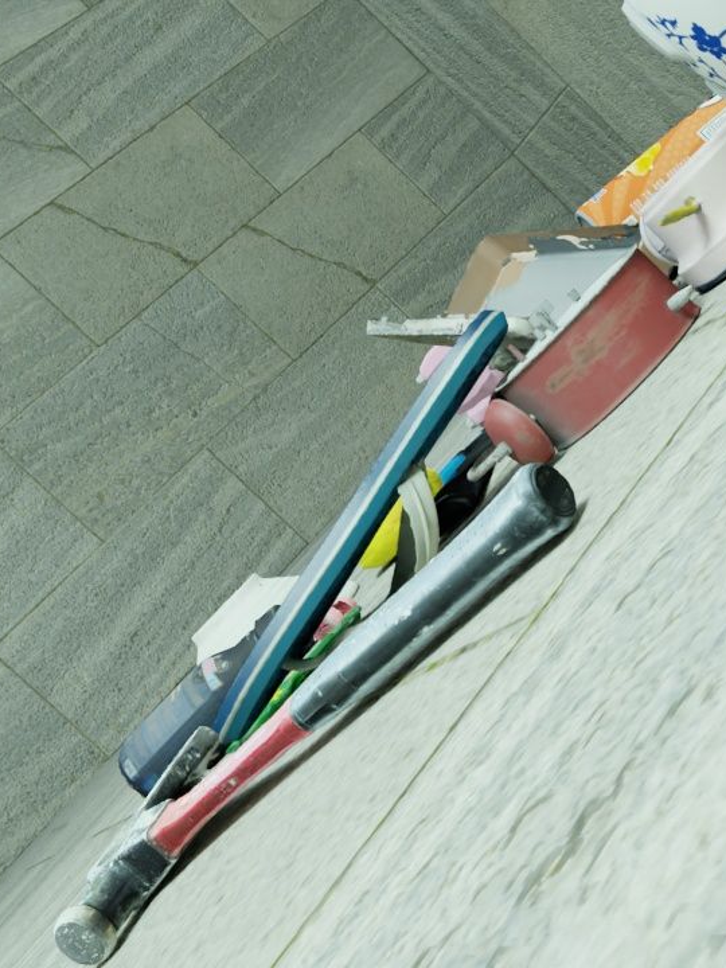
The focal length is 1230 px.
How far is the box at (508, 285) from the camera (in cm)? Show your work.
Edge pixels: (366, 332), (639, 230)
Real size ≈ 19.8 cm
Size in the image = √((639 − 366)² + (332 − 230)²) = 291 px
Distance = focal length × real size ÷ size in the image = 1230 × 19.8 ÷ 291 = 83.7 cm
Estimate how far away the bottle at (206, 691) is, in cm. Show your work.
Edge pixels: (277, 609), (120, 772)
Real size ≈ 15.6 cm
Size in the image = √((277 − 120)² + (772 − 609)²) = 226 px
Distance = focal length × real size ÷ size in the image = 1230 × 15.6 ÷ 226 = 84.9 cm
